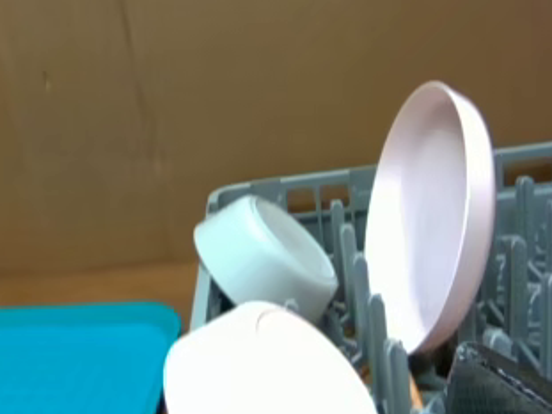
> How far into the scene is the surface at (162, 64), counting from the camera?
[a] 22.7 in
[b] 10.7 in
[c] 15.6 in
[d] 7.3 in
a
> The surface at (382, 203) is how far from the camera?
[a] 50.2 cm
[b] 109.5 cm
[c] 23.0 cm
a
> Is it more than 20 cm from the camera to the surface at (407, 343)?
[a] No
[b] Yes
b
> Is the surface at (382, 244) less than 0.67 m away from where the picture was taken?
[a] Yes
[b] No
a
